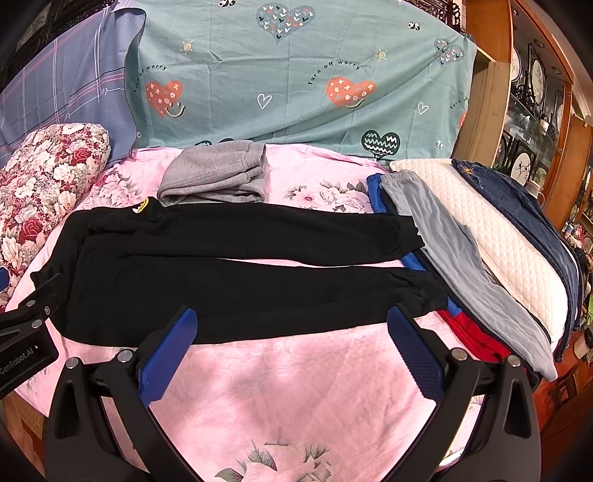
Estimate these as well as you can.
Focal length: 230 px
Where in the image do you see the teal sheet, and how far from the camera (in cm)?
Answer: (296, 74), 53.6 cm
